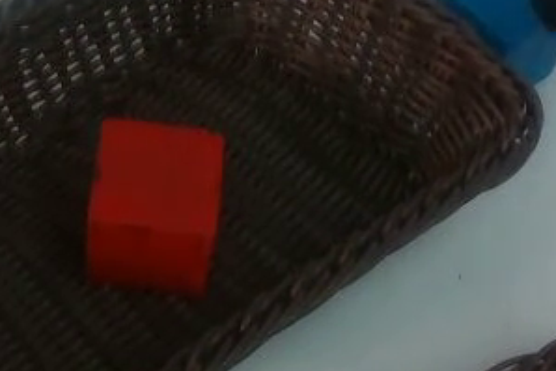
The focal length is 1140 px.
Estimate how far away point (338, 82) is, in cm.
53.2
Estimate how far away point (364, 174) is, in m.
0.518
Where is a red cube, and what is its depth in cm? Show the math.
Pixel: (159, 174)
Edges: (145, 287), (164, 126)
Apparent size = √((164 - 145)² + (287 - 126)²) = 162 px
Real size ≈ 6.5 cm
Depth = focal length × real size / apparent size = 1140 × 6.5 / 162 = 45.7 cm
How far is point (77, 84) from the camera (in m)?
0.519
